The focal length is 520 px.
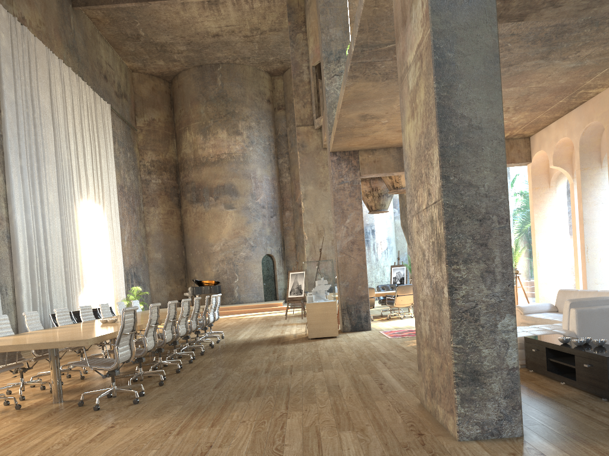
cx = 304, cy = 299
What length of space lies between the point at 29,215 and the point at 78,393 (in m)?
9.17

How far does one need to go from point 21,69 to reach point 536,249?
1378 centimetres

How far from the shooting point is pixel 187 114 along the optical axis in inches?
977

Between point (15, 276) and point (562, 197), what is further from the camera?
point (562, 197)

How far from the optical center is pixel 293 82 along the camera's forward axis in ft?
59.0

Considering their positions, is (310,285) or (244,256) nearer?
(244,256)

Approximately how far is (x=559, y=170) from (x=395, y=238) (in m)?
16.2

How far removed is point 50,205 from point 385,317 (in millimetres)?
10048

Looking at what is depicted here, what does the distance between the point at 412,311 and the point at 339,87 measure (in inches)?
290

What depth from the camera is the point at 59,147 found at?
15.8 metres

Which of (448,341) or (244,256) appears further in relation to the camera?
(244,256)

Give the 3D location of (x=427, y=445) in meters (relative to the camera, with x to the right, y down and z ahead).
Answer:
(0.82, 0.98, 3.49)

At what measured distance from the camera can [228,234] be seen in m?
24.5

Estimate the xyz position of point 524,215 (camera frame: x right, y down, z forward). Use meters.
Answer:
(12.08, -4.59, 28.74)

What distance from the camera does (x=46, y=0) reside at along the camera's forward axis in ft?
52.8

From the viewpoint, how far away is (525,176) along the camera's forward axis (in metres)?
38.3

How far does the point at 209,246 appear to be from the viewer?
24.7 m

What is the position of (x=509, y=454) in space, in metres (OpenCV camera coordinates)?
(1.26, 0.96, 3.20)

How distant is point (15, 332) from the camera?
42.5ft

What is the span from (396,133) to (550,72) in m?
3.09

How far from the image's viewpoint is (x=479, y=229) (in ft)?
11.4

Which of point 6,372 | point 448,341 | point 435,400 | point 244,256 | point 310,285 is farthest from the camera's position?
point 310,285

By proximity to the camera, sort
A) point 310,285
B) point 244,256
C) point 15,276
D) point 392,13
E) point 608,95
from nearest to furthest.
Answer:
1. point 392,13
2. point 608,95
3. point 15,276
4. point 244,256
5. point 310,285
